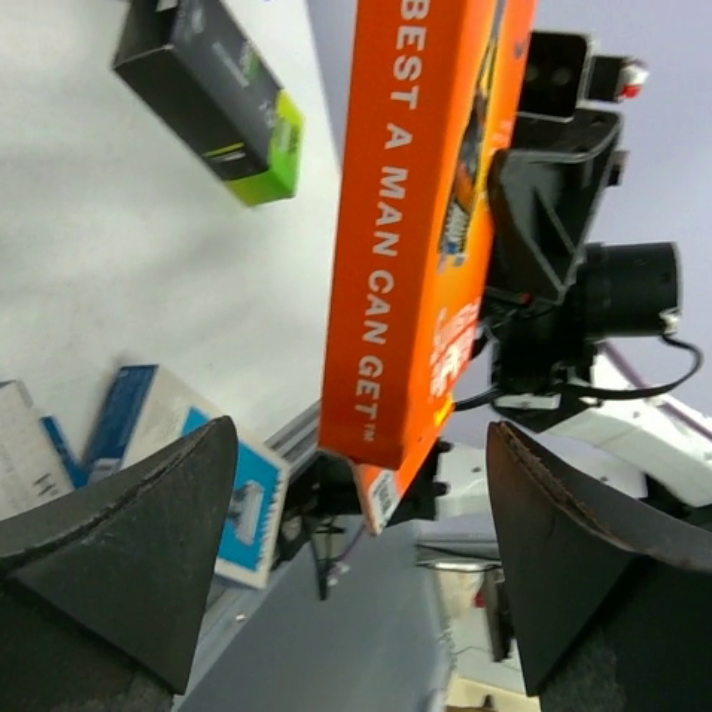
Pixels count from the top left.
Mirror this picture across its vertical midline: is the black-and-lime box near x=185, y=57 now right or left of centre? Right
Would you need to add to the black-and-lime box near x=185, y=57's x-coordinate to reach the centre's x? Yes
